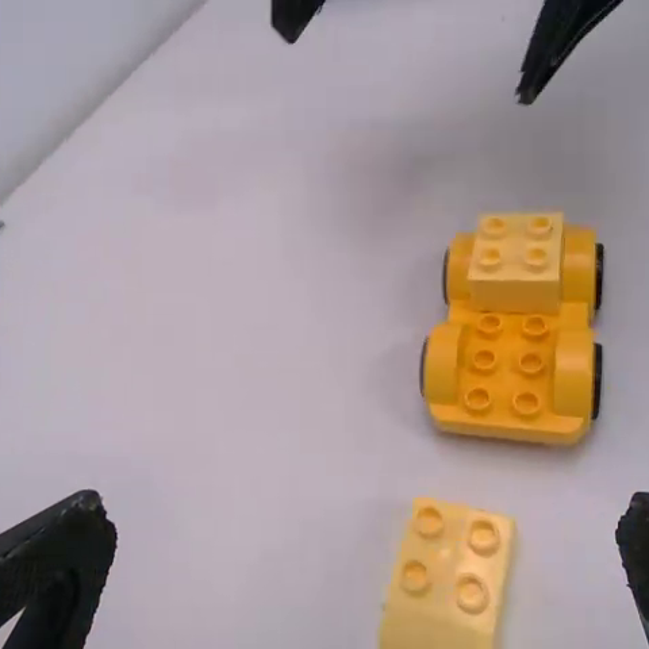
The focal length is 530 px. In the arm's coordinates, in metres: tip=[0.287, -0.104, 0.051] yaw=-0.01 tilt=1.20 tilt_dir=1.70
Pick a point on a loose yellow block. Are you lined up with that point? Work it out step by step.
Loose yellow block: pixel (445, 575)
Spot straight below the gripper: (449, 613)
Offset right in the picture ≈ 0.000 m
Offset up in the picture ≈ 0.010 m
Picture right, in the arm's axes = (cos(yaw), sin(yaw)) = (cos(-0.01), sin(-0.01)) = (1.000, -0.010)
Picture up, in the arm's axes = (-sin(yaw), cos(yaw)) = (0.010, 1.000)
Move = offset right × picture right + offset up × picture up = 0.000 × (1.000, -0.010) + 0.010 × (0.010, 1.000) = (0.000, 0.010) m
Target = tip + move = (0.287, -0.104) + (0.000, 0.010) = (0.287, -0.094) m
Length of the move = √(0.000² + 0.010²) = 0.010 m
Lined up (within 0.02 m)? 0.010 < 0.02, so yes
